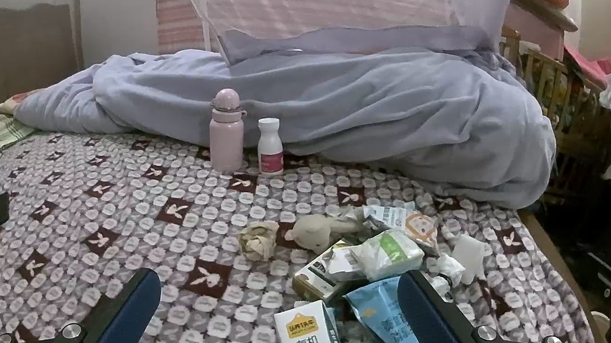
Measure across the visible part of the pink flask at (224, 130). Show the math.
Physical span ≈ 6.9 cm
Opposite edges: (208, 130), (243, 131)
Span in pixels = √((243 − 208)² + (131 − 130)²) = 35 px
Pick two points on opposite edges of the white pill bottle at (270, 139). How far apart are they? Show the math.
Physical span ≈ 10.9 cm
Opposite edges: (270, 117), (270, 174)
Span in pixels = 174 − 117 = 57 px
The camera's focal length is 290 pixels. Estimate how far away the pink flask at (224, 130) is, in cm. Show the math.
Distance = focal length × physical span / span in pixels = 290 × 6.9 / 35 = 57.2 cm
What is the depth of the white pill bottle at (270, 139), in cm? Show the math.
Distance = focal length × physical span / span in pixels = 290 × 10.9 / 57 = 55.5 cm
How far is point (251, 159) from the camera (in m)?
0.60
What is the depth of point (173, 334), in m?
0.27
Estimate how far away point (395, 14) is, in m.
0.49
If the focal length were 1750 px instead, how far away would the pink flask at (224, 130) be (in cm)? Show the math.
Distance = focal length × physical span / span in pixels = 1750 × 6.9 / 35 = 345.0 cm
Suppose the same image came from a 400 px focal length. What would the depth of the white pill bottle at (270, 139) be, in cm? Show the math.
Distance = focal length × physical span / span in pixels = 400 × 10.9 / 57 = 76.5 cm
